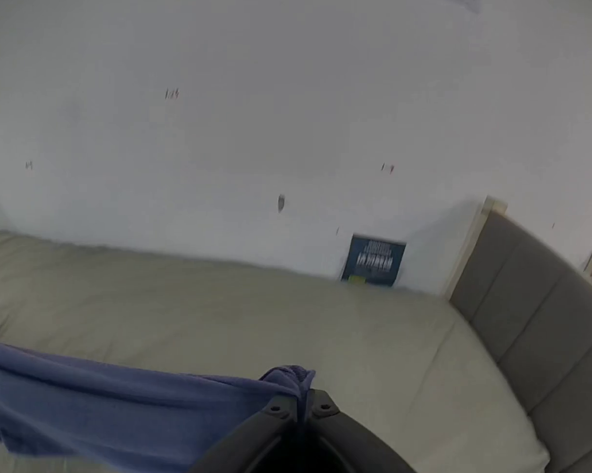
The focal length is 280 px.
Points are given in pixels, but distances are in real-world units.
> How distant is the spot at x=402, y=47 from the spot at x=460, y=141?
30.5 cm
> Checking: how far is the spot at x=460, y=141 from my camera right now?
67.8 cm
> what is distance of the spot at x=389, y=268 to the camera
84.4 cm
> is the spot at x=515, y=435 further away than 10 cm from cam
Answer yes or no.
yes
